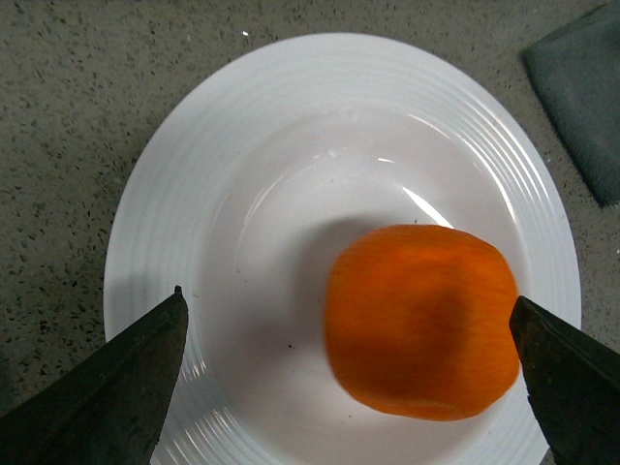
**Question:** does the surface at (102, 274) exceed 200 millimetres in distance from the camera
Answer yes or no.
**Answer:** No.

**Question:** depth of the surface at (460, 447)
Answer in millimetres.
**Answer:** 161 millimetres.

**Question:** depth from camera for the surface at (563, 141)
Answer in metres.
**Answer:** 0.253 metres.

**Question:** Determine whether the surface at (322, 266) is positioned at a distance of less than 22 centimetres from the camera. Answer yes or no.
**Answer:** Yes.

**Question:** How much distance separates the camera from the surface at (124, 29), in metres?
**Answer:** 0.168 metres.

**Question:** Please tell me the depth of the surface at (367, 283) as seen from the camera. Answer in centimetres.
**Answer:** 13.0 centimetres.

